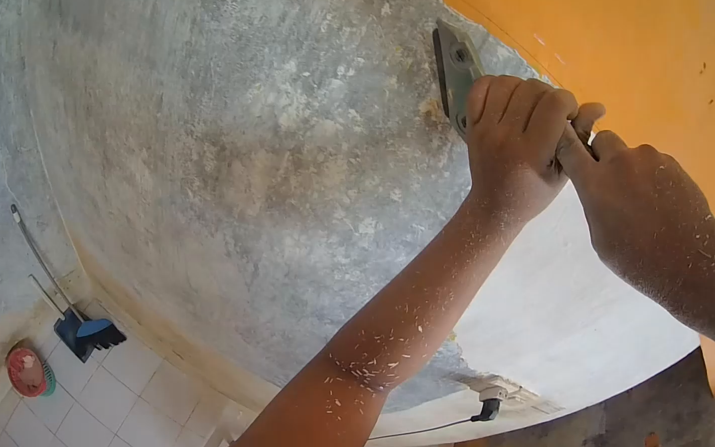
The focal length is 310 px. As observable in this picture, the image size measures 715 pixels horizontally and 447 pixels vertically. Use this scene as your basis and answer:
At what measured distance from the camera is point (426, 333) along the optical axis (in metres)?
0.25

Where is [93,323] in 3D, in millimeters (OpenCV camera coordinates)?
(-1535, 621, 1252)

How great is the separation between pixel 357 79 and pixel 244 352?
848 millimetres

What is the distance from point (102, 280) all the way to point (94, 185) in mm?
847

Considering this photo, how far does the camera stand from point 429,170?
30.5 cm

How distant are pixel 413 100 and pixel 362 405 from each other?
0.28m

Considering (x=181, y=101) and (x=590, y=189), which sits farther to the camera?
(x=181, y=101)

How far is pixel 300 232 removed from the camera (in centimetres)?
42.0

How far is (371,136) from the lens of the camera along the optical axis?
301 millimetres

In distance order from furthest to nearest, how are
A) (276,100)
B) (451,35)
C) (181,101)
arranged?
(181,101)
(276,100)
(451,35)

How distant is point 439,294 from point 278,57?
0.27 metres

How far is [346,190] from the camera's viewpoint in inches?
13.84

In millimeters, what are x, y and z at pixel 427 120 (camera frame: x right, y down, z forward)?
(66, -95, 272)

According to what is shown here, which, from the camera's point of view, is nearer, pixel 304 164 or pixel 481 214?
pixel 481 214

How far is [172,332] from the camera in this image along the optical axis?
3.405 feet

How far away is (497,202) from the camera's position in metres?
0.21

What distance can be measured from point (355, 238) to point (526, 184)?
24.5 cm

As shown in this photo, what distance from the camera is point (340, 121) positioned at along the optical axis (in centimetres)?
29.8

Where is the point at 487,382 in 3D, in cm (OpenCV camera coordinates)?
(26.6, 32.1, 52.6)

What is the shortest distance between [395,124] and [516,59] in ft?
0.43

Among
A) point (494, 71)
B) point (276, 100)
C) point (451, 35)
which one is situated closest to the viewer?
point (451, 35)

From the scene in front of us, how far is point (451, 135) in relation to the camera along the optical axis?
0.899 ft

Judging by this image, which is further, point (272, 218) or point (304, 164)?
point (272, 218)
